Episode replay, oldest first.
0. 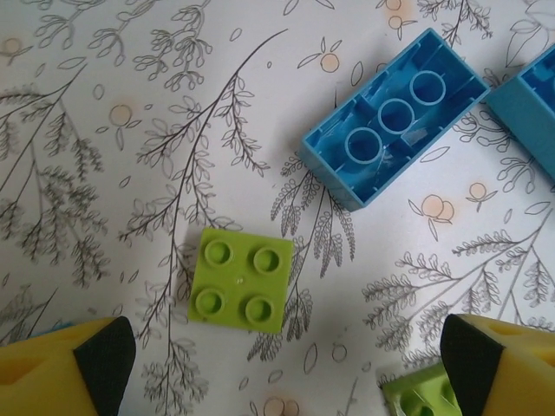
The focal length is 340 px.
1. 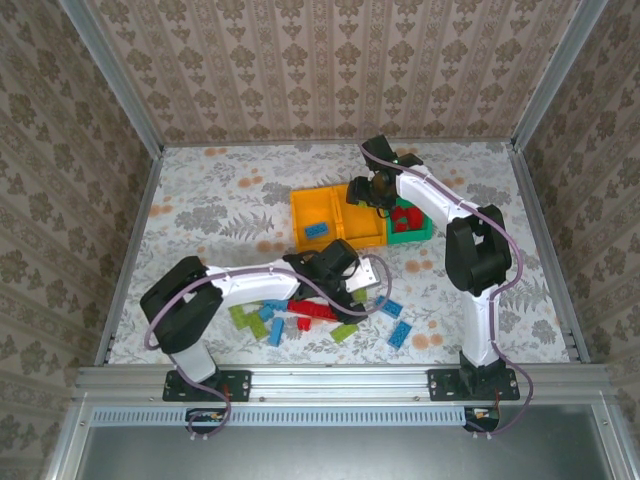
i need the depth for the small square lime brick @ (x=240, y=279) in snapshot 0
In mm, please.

~113 millimetres

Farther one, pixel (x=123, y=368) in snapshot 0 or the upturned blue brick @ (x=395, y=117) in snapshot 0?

the upturned blue brick @ (x=395, y=117) in snapshot 0

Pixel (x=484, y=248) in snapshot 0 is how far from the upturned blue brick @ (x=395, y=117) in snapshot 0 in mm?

~65 millimetres

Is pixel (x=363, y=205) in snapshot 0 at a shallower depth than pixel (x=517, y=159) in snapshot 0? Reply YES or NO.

YES

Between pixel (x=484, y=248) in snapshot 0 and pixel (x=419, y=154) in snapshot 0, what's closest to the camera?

pixel (x=419, y=154) in snapshot 0

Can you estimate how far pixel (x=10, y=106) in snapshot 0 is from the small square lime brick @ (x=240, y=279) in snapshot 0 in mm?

~119 millimetres

